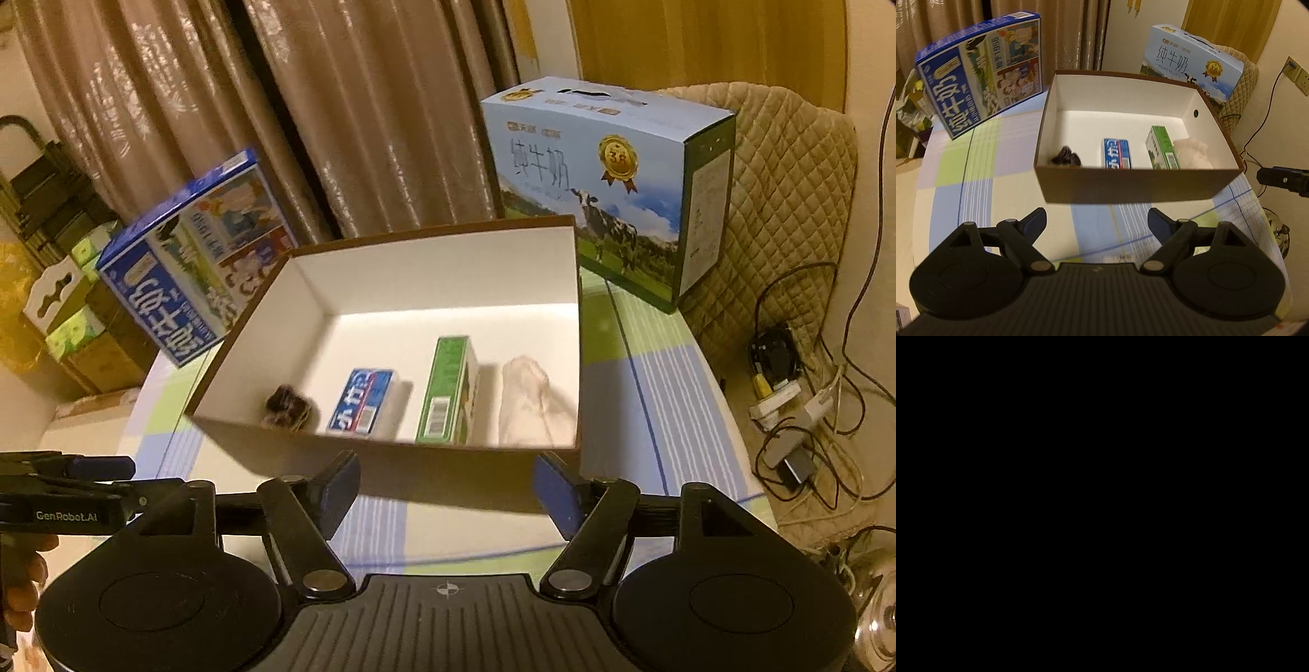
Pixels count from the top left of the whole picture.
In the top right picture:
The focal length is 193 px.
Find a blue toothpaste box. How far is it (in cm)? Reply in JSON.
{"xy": [1117, 153], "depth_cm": 36.2}
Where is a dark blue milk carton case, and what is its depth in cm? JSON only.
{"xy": [981, 69], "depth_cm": 31.5}
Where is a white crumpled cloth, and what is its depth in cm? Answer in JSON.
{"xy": [1192, 153], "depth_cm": 35.7}
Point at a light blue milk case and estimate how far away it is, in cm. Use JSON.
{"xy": [1192, 62], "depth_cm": 41.3}
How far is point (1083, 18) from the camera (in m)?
1.003
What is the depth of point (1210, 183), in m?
0.296
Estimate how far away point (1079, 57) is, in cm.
123.8
